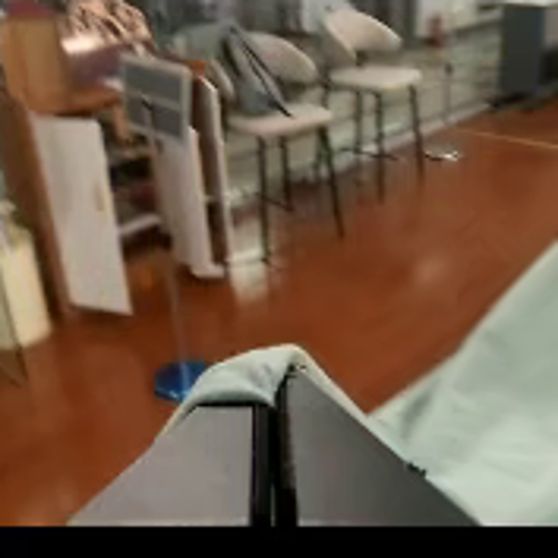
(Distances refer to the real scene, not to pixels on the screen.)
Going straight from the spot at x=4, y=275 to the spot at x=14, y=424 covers 1.7 feet.
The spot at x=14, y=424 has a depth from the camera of 7.0 feet.
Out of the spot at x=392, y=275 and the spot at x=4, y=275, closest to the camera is the spot at x=4, y=275.
